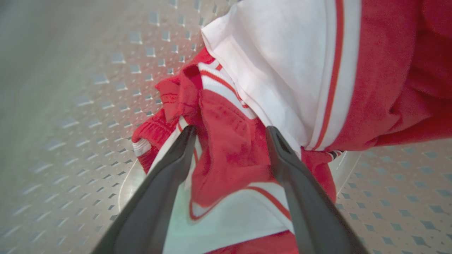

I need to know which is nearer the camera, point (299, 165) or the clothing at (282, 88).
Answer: point (299, 165)
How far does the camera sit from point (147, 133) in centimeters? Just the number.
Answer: 13.4
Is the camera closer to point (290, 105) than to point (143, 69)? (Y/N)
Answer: N
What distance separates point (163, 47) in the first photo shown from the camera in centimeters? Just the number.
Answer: 9.8
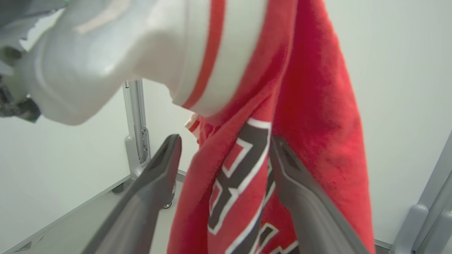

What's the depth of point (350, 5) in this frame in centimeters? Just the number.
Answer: 51.3
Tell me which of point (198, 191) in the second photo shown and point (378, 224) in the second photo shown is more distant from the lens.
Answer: point (378, 224) in the second photo shown
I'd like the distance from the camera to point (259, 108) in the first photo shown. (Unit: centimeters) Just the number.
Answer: 12.2
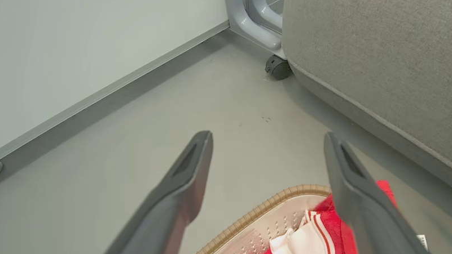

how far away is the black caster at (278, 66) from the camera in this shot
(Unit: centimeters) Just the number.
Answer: 61.2
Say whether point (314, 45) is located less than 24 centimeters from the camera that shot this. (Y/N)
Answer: N
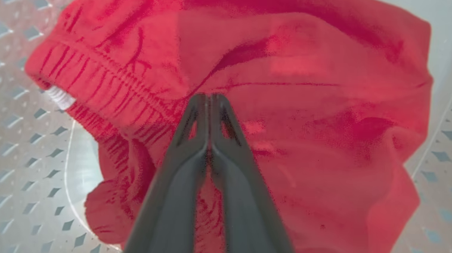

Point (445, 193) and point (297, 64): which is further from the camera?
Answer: point (445, 193)
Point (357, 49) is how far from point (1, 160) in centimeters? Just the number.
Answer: 16.0
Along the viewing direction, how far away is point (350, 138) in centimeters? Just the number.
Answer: 14.5
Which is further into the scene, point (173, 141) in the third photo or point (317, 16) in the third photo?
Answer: point (173, 141) in the third photo
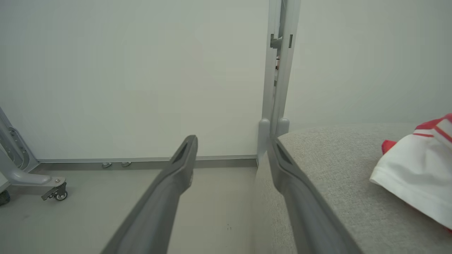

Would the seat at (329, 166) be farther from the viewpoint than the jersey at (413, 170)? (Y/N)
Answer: Y
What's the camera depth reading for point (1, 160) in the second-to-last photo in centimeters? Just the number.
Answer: 10.4
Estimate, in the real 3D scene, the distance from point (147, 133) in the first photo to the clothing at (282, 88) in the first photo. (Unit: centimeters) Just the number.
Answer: 10.7
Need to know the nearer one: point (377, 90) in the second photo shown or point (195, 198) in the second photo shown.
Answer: point (195, 198) in the second photo shown
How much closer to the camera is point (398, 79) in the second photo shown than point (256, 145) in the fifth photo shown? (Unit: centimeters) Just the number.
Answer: 14.5
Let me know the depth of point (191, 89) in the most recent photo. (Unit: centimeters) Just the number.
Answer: 56.3
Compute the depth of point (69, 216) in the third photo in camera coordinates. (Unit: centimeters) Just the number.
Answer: 50.4
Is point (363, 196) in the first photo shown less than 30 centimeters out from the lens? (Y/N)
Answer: Y
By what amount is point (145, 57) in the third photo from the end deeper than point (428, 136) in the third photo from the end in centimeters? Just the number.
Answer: 25.9
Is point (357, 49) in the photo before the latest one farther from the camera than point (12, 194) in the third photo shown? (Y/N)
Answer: N
